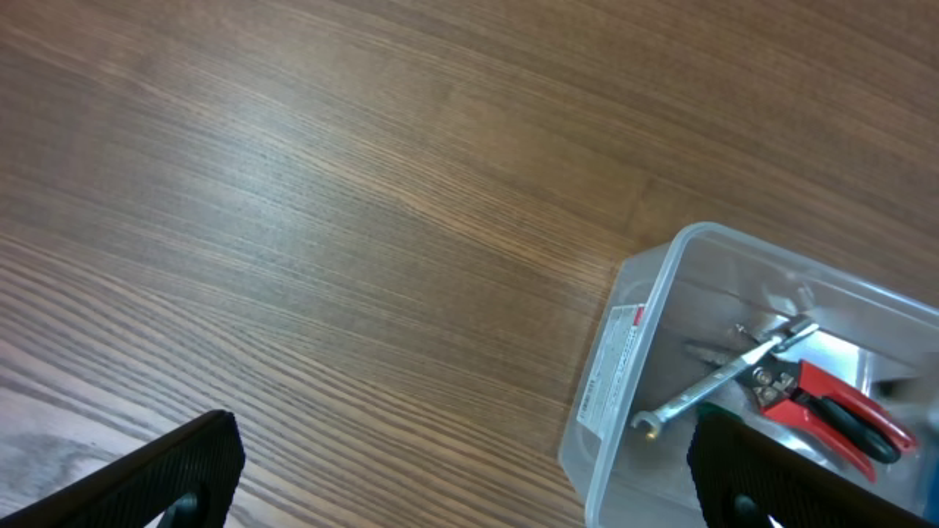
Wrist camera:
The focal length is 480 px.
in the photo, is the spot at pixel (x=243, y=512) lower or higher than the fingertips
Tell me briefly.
The spot at pixel (x=243, y=512) is lower in the photo.
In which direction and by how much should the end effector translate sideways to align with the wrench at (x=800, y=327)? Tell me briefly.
Maybe 25.5 centimeters right.
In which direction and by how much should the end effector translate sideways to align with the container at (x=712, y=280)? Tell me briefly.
Maybe 18.3 centimeters right.
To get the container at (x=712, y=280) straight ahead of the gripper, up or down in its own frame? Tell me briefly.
It's down.
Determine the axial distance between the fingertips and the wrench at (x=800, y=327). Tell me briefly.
About 23.7 centimeters, forward only.
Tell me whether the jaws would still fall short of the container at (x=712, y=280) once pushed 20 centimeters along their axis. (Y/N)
Y
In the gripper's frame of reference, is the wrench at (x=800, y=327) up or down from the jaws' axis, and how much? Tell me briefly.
It's 13.2 centimeters down in the gripper's frame.
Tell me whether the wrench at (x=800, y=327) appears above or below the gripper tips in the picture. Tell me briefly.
In the picture, the wrench at (x=800, y=327) is above the gripper tips.
